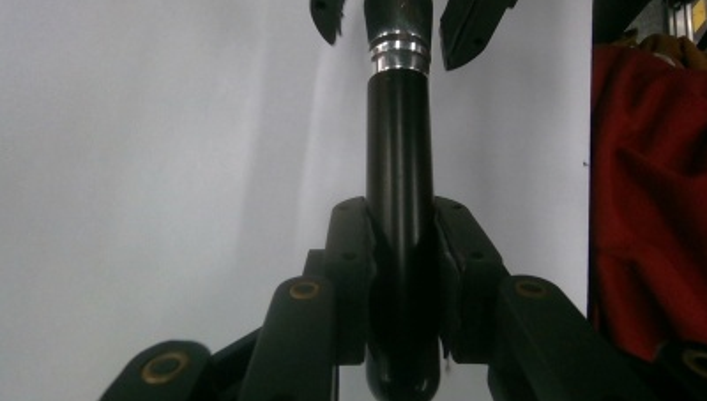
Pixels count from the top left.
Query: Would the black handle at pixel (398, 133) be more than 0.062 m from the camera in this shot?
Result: yes
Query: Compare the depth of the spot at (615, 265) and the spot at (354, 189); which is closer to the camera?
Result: spot at (354, 189)
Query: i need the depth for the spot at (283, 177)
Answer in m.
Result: 0.147
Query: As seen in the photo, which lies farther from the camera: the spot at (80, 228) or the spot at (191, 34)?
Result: spot at (191, 34)
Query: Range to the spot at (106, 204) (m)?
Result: 0.134
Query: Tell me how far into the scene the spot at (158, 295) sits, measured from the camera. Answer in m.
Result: 0.129
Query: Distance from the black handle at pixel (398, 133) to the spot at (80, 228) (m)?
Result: 0.113
